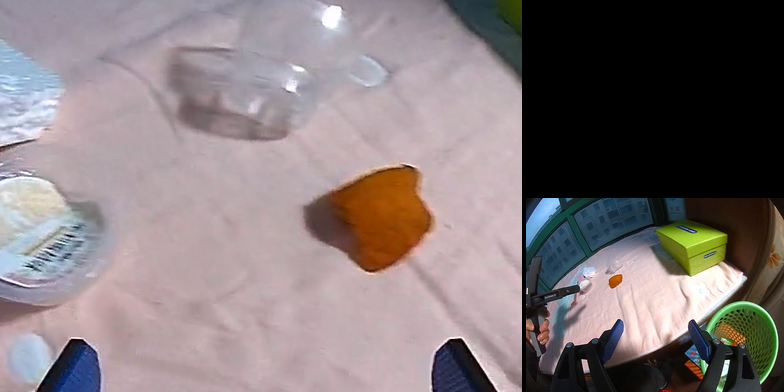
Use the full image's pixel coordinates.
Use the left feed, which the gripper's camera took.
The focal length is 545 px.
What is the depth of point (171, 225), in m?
0.234
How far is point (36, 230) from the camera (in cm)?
20.0
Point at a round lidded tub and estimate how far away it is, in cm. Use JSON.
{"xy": [30, 238], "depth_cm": 19.7}
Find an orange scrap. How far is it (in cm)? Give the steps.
Location: (383, 220)
Opposite edges: (369, 173), (402, 259)
Span in pixels = sqrt((402 - 369)**2 + (259 - 173)**2) = 92 px
Actual span ~ 4.1 cm
Distance from the camera = focal length * actual span / span in pixels = 545 * 4.1 / 92 = 24.3 cm
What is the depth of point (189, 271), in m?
0.223
